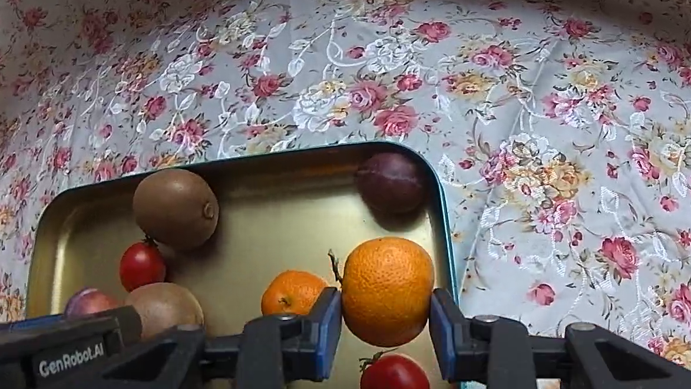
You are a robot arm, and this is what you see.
Question: I'm curious how wide the orange seen at column 387, row 274 is.
Answer: roughly 2.9 cm

Question: What distance separates the orange seen at column 387, row 274 from the camera?
Answer: It's 13.8 cm away.

Question: Range to the floral cloth seen at column 593, row 8?
Answer: The camera is 32.9 cm from the floral cloth seen at column 593, row 8.

